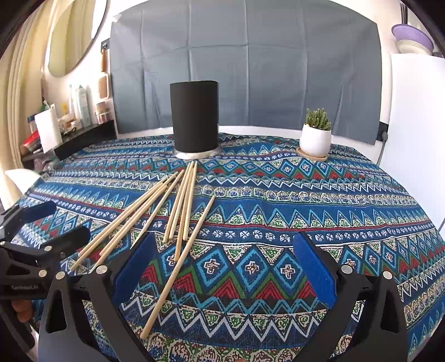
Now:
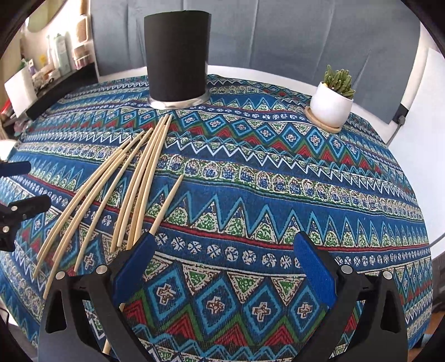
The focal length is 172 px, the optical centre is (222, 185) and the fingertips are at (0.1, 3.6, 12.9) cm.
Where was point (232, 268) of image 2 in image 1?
[260, 242]
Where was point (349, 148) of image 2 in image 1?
[334, 167]
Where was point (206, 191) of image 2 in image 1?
[233, 203]
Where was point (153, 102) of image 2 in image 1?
[179, 154]
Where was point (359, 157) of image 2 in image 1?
[343, 171]
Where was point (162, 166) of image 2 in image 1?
[198, 192]
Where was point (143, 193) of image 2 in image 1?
[187, 207]
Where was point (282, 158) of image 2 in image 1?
[282, 182]
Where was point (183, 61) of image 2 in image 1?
[202, 121]
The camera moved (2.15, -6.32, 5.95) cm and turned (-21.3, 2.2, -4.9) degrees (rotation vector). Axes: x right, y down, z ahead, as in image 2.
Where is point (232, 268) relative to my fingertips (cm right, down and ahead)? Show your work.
Same point in image 1: (260, 242)
Lens distortion: small
Without the rotation = (260, 242) rotated by (21.3, -2.2, 4.9) degrees = (249, 179)
Parallax in y = 179 − 268 = -89 px
Pixels from centre = 179 − 185 = -6 px
Depth = (focal length × move down − pixels from centre × move ahead) / parallax = (172 × (-6.32) − (-6) × 5.95) / (-89) = (-1087.04 − (-35.7)) / (-89) = -1051.34 / (-89) = 11.8 cm
Right of the camera ≈ 0.8 cm
Down from the camera ≈ 6.2 cm
Offset = (right, down, depth) − fingertips = (0.8, 6.2, 11.8) − (0.1, 3.6, 12.9) = (0.7, 2.6, -1.1) cm
Between the fingers? no
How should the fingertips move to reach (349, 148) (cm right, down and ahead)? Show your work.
Same point in image 1: (334, 167)
Lens distortion: too large to triangulate
Estimated depth ≈ 20.4 cm
Right of the camera ≈ 19.5 cm
Down from the camera ≈ -5.6 cm
Offset = (right, down, depth) − fingertips = (19.5, -5.6, 20.4) − (0.1, 3.6, 12.9) = (19.4, -9.2, 7.5) cm
Between the fingers? no
